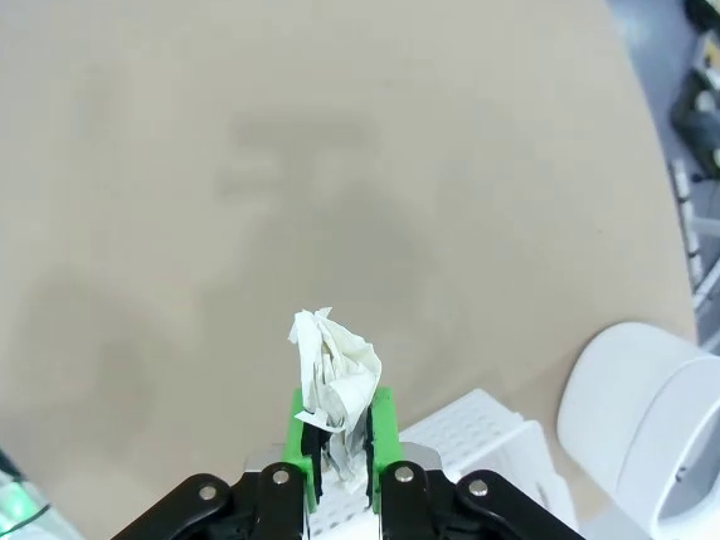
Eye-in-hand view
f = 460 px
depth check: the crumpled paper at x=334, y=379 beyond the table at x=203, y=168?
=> no
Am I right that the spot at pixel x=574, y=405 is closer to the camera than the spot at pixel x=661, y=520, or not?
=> no
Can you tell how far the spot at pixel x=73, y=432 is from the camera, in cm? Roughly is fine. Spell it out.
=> twenty-eight centimetres
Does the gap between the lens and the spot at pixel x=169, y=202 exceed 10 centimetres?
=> yes
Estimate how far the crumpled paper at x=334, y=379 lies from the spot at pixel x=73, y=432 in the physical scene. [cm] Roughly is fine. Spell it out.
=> twenty-seven centimetres
